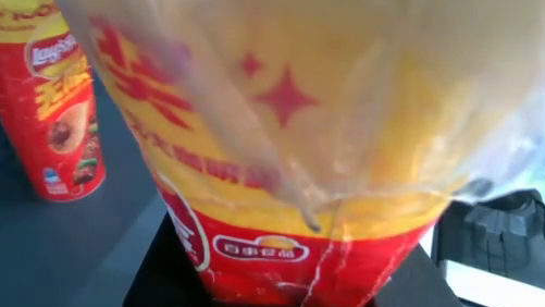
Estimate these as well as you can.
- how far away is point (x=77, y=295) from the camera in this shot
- 0.263 meters.
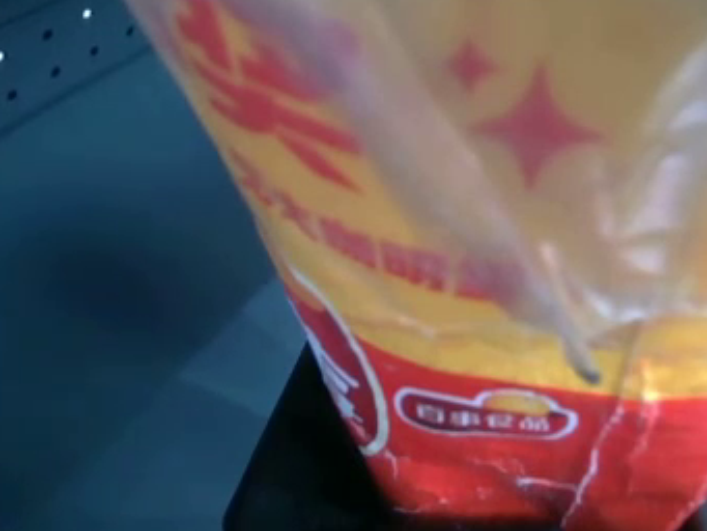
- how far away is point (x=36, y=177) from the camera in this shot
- 0.339 meters.
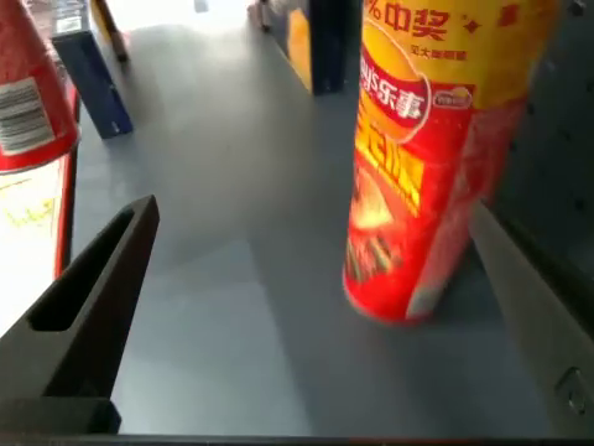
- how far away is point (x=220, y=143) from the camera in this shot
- 0.409 meters.
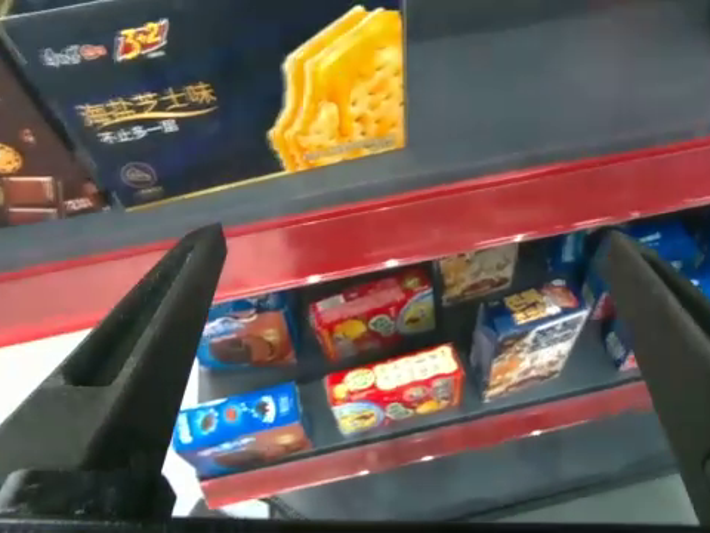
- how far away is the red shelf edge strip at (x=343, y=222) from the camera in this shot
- 0.251 meters.
